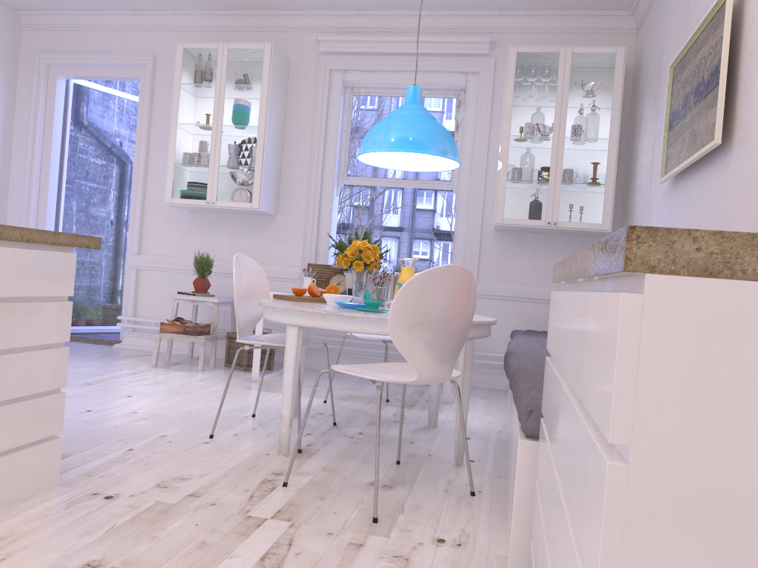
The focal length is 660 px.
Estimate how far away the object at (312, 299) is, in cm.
342.2
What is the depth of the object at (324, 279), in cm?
510.5
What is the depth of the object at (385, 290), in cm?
338.9
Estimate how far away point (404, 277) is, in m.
3.296
